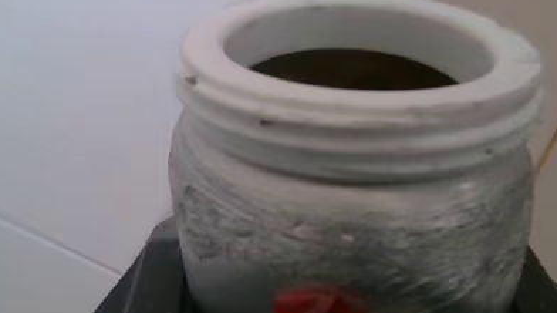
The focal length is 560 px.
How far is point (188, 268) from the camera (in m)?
0.07
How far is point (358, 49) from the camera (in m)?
0.07
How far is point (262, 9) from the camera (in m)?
0.07
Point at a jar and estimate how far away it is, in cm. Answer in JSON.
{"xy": [354, 182], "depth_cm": 5.3}
